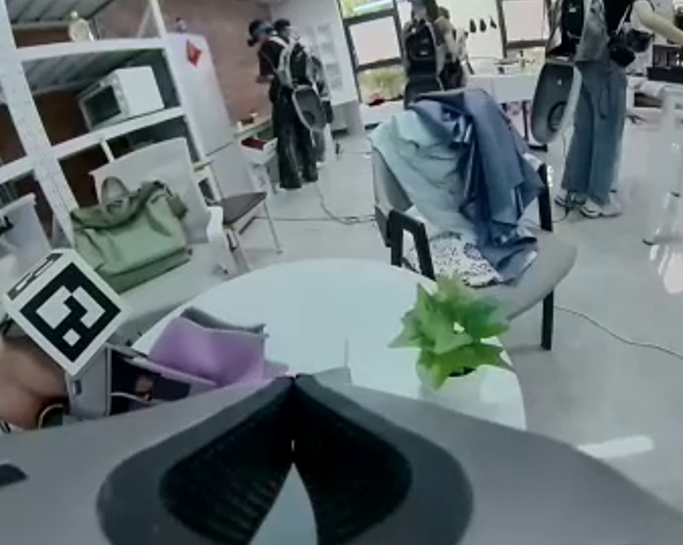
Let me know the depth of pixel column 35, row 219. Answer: Depth: 74.6 cm.
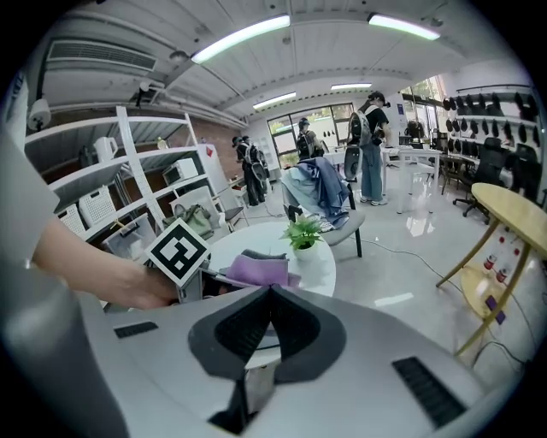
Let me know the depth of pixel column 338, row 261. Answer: Depth: 104.3 cm.
